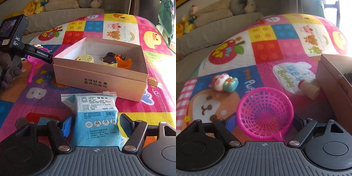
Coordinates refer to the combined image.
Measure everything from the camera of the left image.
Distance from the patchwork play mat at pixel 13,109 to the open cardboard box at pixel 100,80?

20 cm

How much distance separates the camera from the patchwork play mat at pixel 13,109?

20 cm

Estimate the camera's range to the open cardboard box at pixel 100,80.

22 cm

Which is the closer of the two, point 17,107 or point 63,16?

point 17,107

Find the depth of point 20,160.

4 cm

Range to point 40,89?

25 cm

